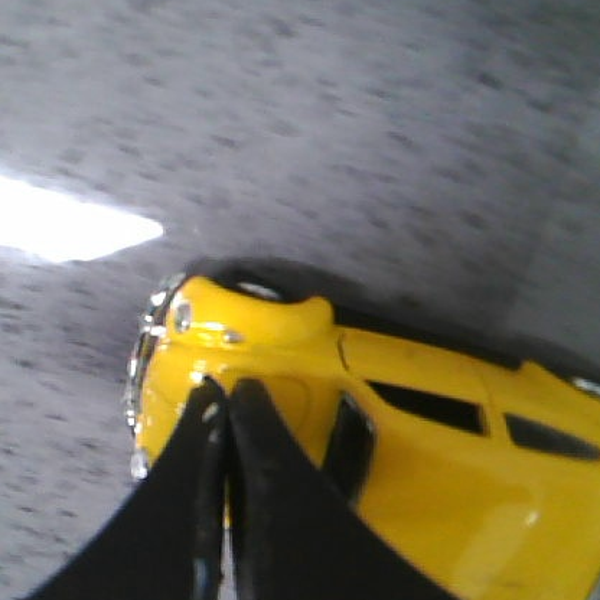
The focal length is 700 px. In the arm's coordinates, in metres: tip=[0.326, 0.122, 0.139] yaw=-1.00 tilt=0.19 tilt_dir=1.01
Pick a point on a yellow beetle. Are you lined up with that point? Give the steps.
Yellow beetle: pixel (447, 453)
Where the gripper would land: (248, 375)
Error right in the picture ≈ 0.034 m
Error up in the picture ≈ -0.003 m
Picture right, in the arm's axes = (cos(yaw), sin(yaw)) = (cos(-1.00), sin(-1.00)) = (0.540, -0.841)
Picture up, in the arm's axes = (-sin(yaw), cos(yaw)) = (0.841, 0.540)
Move = error right * picture right + error up * picture up = 0.034 * (0.540, -0.841) + (-0.003) * (0.841, 0.540) = (0.016, -0.030) m
Goal = tip + move = (0.326, 0.122) + (0.016, -0.030) = (0.342, 0.092) m
Length of the move = sqrt(0.016^2 + (-0.030)^2) = 0.034 m
Lined up (within 0.02 m)? 0.034 >= 0.02, so no
